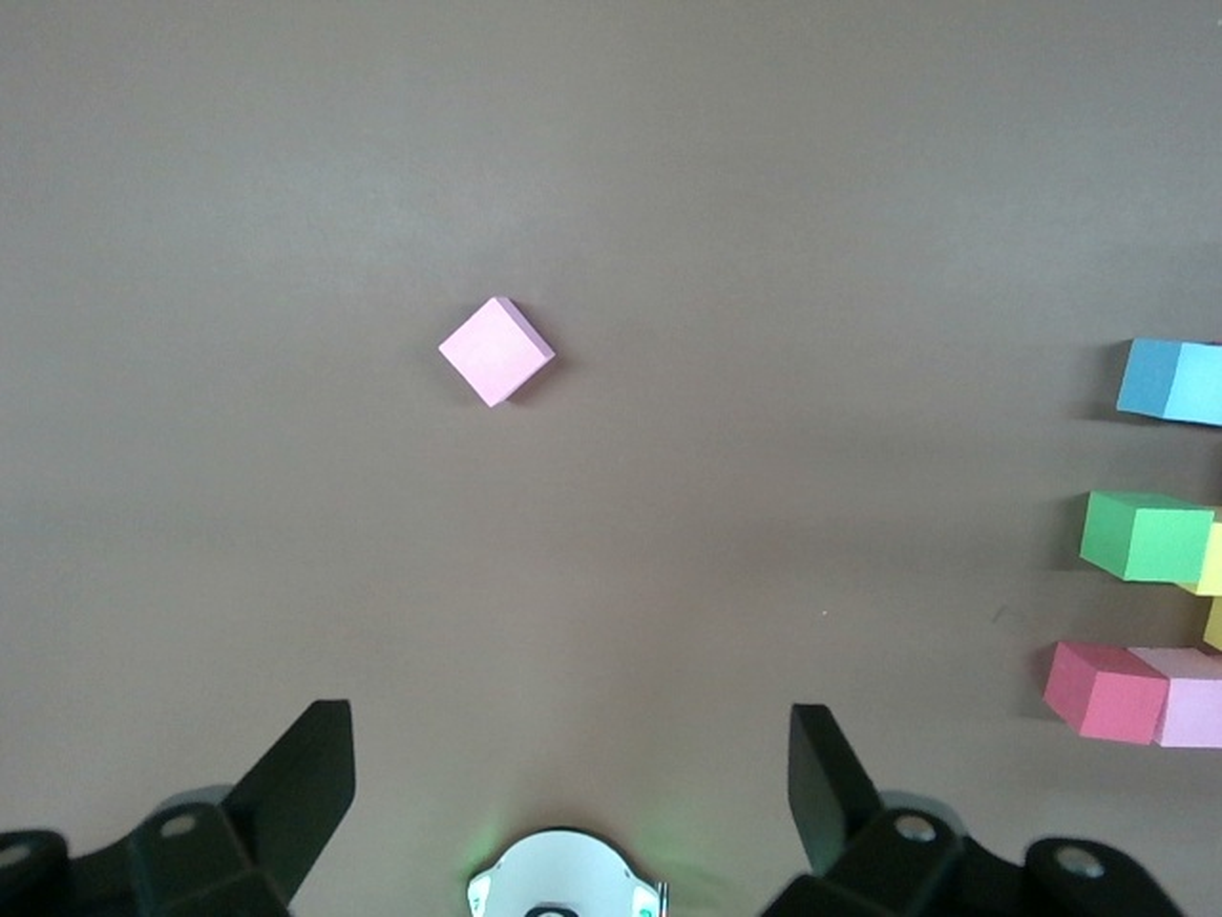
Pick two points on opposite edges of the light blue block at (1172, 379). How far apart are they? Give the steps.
Physical span ≈ 5.7 cm
Opposite edges: (1168, 418), (1177, 342)
Span in the image = sqrt((1177 - 1168)^2 + (418 - 342)^2) = 77 px
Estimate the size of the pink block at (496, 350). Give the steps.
Physical span ≈ 6.2 cm
Opposite edges: (469, 320), (524, 381)
Span in the image = sqrt((524 - 469)^2 + (381 - 320)^2) = 82 px
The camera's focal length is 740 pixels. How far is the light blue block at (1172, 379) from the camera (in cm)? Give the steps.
Distance from the camera = focal length * physical span / span in the image = 740 * 5.7 / 77 = 54.8 cm
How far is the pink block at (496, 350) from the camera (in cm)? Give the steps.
Distance from the camera = focal length * physical span / span in the image = 740 * 6.2 / 82 = 56.0 cm
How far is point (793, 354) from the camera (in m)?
0.621
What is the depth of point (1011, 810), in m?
0.702
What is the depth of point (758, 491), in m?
0.647
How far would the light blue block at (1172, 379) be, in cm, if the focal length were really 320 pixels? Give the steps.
Distance from the camera = focal length * physical span / span in the image = 320 * 5.7 / 77 = 23.7 cm
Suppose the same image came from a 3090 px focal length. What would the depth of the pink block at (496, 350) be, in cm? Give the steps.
Distance from the camera = focal length * physical span / span in the image = 3090 * 6.2 / 82 = 233.6 cm
